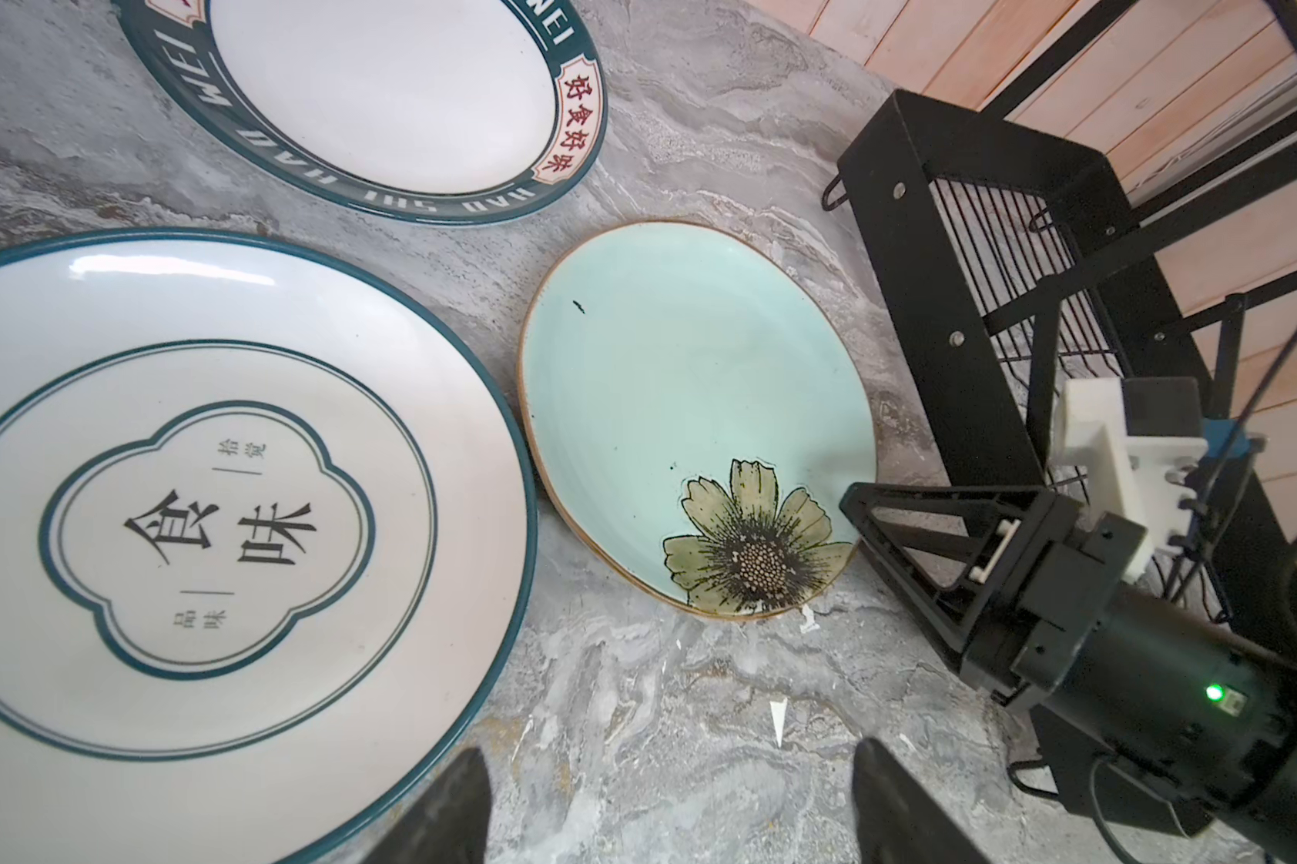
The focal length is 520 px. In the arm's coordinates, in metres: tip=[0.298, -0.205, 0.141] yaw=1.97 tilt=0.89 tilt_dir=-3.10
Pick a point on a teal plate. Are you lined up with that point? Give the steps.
Teal plate: at (693, 393)
Spot straight below the gripper: (531, 726)
Gap right in the image ≈ 0.071 m
Gap up in the image ≈ 0.150 m
Image right, in the arm's axes = (cos(yaw), sin(yaw)) = (cos(1.97), sin(1.97)) = (-0.389, 0.921)
Image up, in the arm's axes = (-sin(yaw), cos(yaw)) = (-0.921, -0.389)
Move = gap right * image right + gap up * image up = 0.071 * (-0.389, 0.921) + 0.150 * (-0.921, -0.389) = (-0.166, 0.007) m
Goal = tip + move = (0.298, -0.205) + (-0.166, 0.007) = (0.132, -0.198) m
Distance to move = sqrt((-0.166)^2 + 0.007^2) = 0.166 m
Lined up (within 0.02 m)? 0.166 >= 0.02, so no
